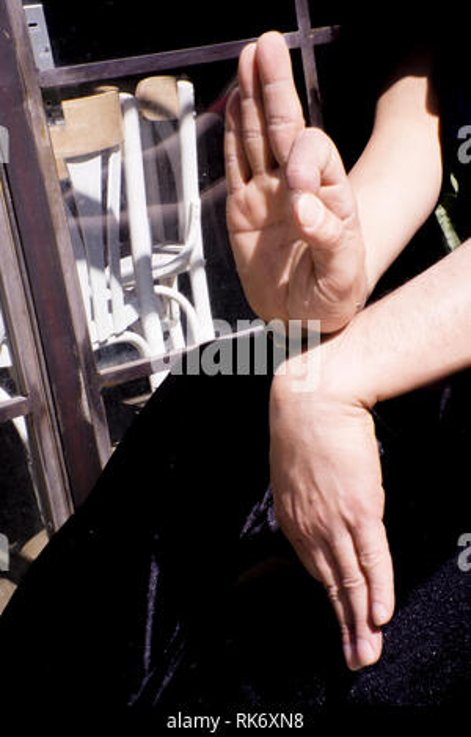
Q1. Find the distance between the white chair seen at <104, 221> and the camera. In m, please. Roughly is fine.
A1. Somewhere near 2.3 metres.

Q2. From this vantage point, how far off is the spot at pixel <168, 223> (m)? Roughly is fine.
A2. Maybe 2.4 metres.

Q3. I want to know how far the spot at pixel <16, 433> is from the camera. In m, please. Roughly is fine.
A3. The spot at pixel <16, 433> sits about 2.2 metres away.

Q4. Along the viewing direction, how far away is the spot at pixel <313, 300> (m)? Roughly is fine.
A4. The depth is 1.5 metres.

